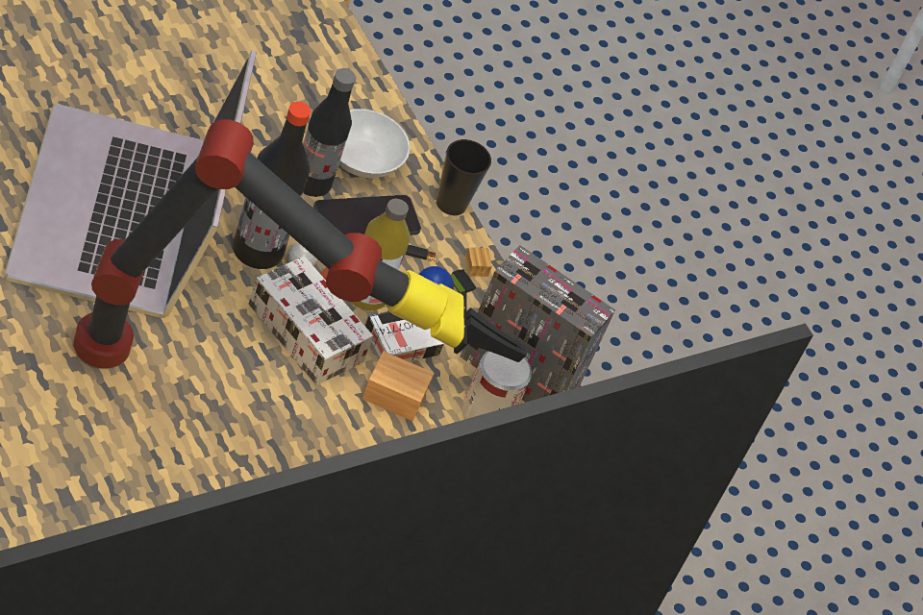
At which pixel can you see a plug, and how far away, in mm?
[420,253], 3937 mm

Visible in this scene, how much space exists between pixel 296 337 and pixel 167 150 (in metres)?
0.39

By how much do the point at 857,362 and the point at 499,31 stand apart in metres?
0.97

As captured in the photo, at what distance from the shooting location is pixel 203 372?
3712 mm

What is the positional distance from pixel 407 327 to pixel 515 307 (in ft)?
0.61

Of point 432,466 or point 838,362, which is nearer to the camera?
point 432,466

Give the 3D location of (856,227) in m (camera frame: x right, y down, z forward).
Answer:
(0.757, -0.154, 5.135)

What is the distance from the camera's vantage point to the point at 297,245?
3.85m

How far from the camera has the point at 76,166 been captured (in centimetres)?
387.1

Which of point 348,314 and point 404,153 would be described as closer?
point 348,314

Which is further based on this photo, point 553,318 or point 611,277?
point 611,277

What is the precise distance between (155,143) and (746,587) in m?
1.32

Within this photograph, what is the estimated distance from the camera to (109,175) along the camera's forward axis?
387.7 centimetres

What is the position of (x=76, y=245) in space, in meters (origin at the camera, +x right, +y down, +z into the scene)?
(-0.544, -0.088, 3.781)

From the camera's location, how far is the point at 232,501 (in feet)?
9.78

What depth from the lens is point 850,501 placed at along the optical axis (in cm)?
470.7

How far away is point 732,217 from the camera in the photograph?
506.8 centimetres

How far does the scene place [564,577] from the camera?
3.59 meters
